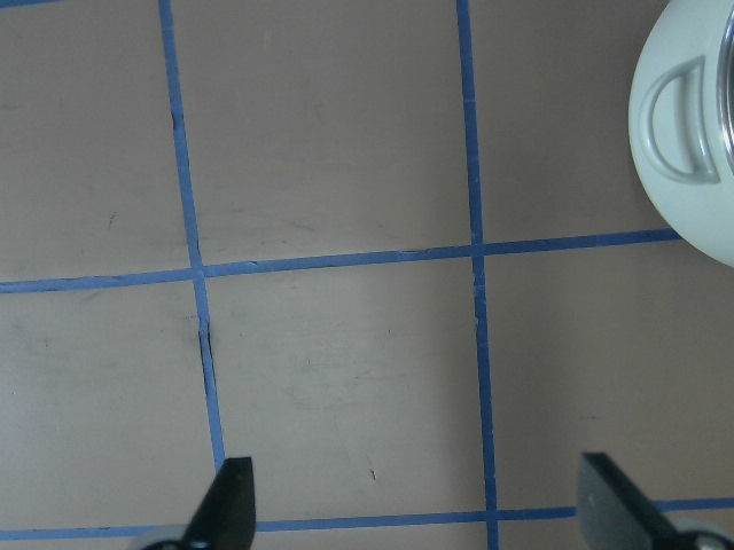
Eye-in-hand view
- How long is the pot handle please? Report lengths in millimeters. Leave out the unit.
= 64
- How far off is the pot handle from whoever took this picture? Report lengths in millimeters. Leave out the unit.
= 304
